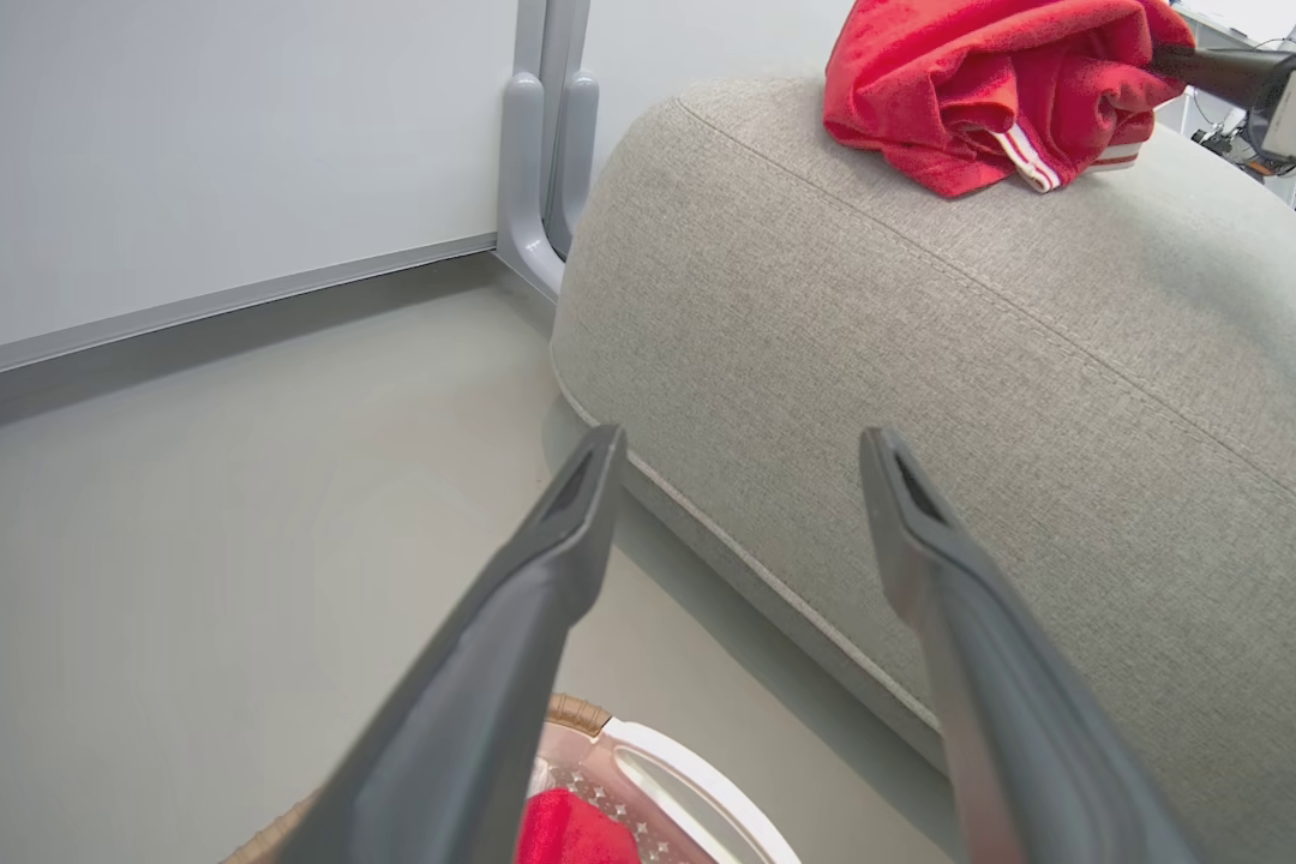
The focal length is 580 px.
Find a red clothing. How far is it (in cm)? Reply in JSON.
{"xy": [989, 88], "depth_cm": 26.5}
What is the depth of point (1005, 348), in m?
0.26
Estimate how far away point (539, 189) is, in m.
0.61
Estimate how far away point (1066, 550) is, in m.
0.26
